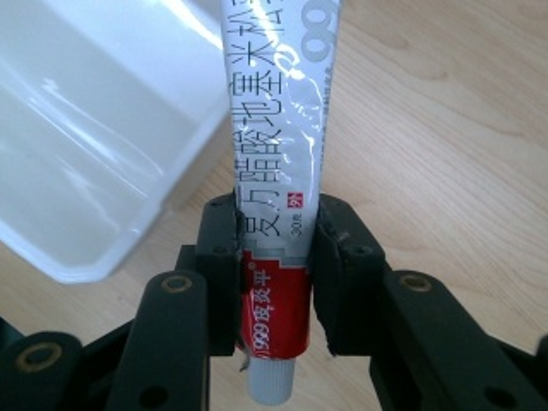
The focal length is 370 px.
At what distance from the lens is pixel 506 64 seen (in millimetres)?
255

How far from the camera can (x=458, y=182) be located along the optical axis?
0.866ft

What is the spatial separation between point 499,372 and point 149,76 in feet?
0.855

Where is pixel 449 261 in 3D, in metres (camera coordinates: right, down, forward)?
(0.122, 0.039, 0.271)

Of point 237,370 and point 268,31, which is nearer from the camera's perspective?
point 268,31

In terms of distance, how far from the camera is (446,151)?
0.261 m

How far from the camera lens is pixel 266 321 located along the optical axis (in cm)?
10.0

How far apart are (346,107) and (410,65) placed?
0.160ft

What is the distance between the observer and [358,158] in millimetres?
262

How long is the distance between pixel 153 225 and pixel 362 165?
15.5 centimetres

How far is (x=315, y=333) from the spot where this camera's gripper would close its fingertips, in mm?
189

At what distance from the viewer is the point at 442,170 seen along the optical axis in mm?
263

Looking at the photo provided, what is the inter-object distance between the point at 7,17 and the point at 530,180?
0.382 metres

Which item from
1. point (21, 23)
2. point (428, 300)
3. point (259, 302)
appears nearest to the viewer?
point (428, 300)

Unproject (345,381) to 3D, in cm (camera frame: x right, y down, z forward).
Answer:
(5.2, 13.1, 28.2)

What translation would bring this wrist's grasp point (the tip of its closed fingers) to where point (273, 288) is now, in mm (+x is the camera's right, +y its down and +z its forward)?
(0, 15, -16)

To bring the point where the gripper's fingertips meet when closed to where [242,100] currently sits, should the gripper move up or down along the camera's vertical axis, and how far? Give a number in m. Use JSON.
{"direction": "up", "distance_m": 0.030}

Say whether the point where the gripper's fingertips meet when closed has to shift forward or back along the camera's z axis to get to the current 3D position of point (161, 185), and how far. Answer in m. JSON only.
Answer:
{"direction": "forward", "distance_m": 0.149}

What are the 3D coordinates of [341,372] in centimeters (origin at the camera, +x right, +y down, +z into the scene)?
(5.0, 12.4, 28.1)

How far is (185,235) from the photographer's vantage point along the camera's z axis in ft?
0.885

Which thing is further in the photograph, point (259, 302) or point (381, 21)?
point (381, 21)

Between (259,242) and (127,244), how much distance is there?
0.676ft

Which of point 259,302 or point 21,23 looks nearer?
point 259,302

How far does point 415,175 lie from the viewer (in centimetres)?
26.4

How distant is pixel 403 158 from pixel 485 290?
0.110 metres

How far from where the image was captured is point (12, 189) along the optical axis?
0.864 ft

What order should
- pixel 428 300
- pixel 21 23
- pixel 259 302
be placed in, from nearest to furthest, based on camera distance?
pixel 428 300 → pixel 259 302 → pixel 21 23
